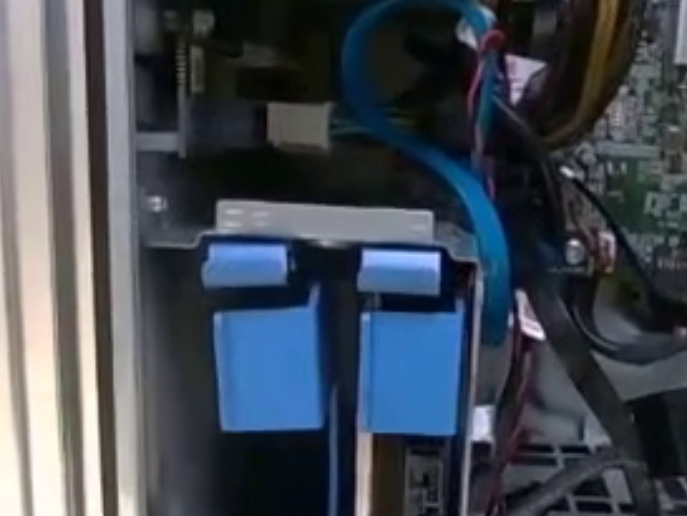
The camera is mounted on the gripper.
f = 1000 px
Checking: how far is the point at (663, 429) from pixel (64, 512) in inches? 11.5
is pixel (398, 383) behind the point at (663, 429) depth-wise
Write 1 for yes and 0 for no. 1
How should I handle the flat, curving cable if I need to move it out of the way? Move it gently without creasing it, and hold it by its connector rather than pulling on the cable itself if you unplug it.
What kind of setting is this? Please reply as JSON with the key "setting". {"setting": "inside of an open computer case"}
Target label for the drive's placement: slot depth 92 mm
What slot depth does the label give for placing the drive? The label gives a slot depth of 92 mm.
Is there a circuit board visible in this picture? Yes, on the right side.
